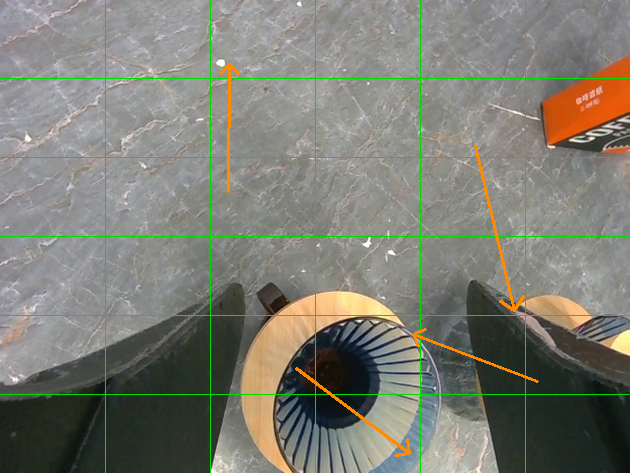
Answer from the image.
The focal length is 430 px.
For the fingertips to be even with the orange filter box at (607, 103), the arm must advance 27.3 cm.
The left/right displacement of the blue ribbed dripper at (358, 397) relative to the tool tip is 0.2 cm right.
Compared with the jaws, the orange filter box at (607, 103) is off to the right.
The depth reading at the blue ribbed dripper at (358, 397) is 28.7 cm.
